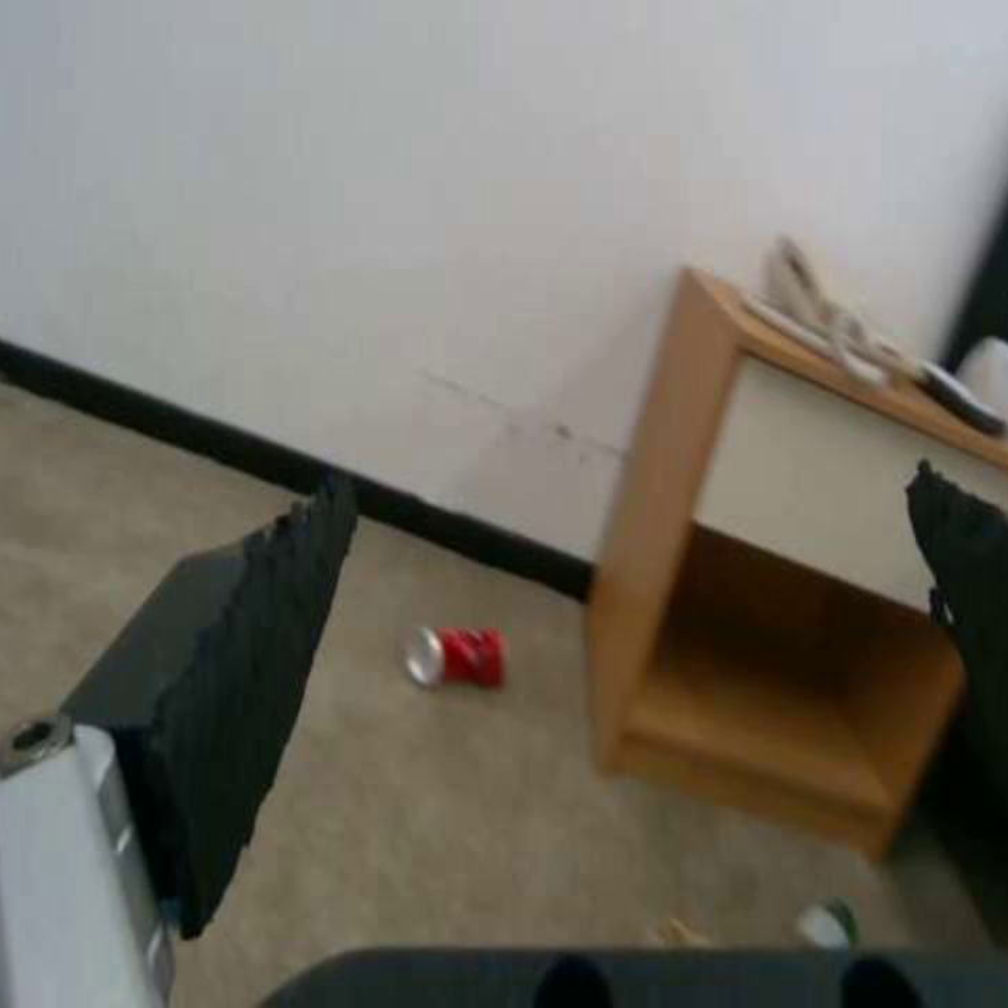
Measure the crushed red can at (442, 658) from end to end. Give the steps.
Real size ≈ 12.5 cm
Edges: (405, 658), (504, 658)
Size in the image = 504 − 405 = 99 px
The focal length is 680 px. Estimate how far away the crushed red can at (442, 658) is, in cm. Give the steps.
Distance from the camera = focal length × real size / size in the image = 680 × 12.5 / 99 = 85.9 cm
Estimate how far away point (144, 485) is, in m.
0.928
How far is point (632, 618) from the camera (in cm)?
85.3
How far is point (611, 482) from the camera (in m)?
1.087
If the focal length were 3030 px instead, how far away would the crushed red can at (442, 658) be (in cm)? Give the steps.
Distance from the camera = focal length × real size / size in the image = 3030 × 12.5 / 99 = 382.6 cm
